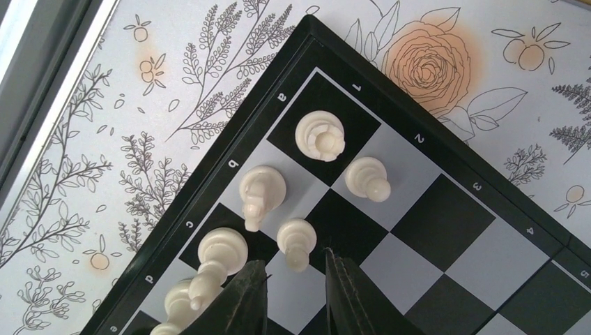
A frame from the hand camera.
Query: Where do I need to move, side to side and up and down, to be pointing at the white pawn at (368, 185)? (Unit: inches)
Result: right: 0.8, then up: 1.0
Query: How far in the gripper's pointing direction does the white pawn at (368, 185) lie beyond the fingertips? (Unit: inches)
Result: 0.6
Query: How far forward must the end effector still travel before its fingertips come level with the board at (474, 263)? (Unit: inches)
Result: 1.1
Query: left/right distance from the fingertips to the board
(Unit: inches)
Result: right: 2.9
